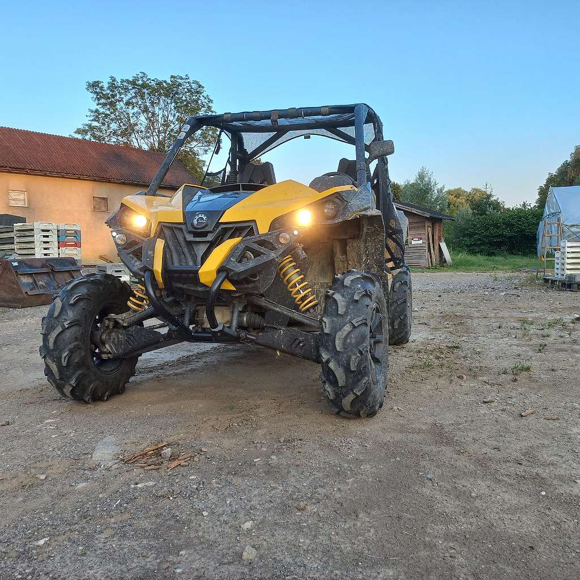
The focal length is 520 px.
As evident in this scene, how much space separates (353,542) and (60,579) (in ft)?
3.74

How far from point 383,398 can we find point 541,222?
23.4 m

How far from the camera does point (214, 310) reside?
146 inches

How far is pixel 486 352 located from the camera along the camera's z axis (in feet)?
19.2

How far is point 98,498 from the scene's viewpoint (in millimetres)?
2566

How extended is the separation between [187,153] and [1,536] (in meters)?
32.7

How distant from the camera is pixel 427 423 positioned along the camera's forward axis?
355cm

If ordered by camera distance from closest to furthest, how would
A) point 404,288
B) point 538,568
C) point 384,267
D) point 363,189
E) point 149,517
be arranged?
point 538,568 → point 149,517 → point 363,189 → point 384,267 → point 404,288

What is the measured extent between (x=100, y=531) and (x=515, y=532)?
5.88ft

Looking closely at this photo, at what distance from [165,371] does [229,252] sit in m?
2.34

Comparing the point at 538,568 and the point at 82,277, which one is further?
the point at 82,277

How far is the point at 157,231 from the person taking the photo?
3627 mm

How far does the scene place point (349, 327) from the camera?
3283mm

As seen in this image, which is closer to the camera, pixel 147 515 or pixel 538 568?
pixel 538 568

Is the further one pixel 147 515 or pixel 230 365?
pixel 230 365

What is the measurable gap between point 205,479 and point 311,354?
3.81ft

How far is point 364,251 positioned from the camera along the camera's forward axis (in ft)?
14.7

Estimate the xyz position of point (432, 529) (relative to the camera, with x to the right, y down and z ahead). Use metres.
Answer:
(0.61, 1.03, 2.23)

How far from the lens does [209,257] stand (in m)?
3.34

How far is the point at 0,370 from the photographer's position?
5.47 metres

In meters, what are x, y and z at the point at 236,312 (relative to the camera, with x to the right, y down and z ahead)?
(-0.37, 0.16, 3.61)

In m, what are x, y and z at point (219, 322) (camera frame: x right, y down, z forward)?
(-0.54, 0.24, 3.95)

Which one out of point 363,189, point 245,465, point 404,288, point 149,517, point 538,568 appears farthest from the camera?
point 404,288
